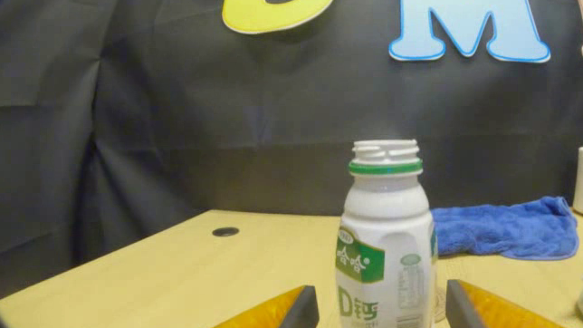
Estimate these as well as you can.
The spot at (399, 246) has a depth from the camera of 14.2 cm.
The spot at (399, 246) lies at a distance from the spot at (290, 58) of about 60.7 cm.
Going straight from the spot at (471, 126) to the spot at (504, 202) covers 22.9 cm.
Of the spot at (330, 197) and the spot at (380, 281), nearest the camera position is the spot at (380, 281).
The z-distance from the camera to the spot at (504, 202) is 55.0 cm.
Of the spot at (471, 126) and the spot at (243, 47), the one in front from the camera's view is the spot at (471, 126).
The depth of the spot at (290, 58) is 64.9 cm.
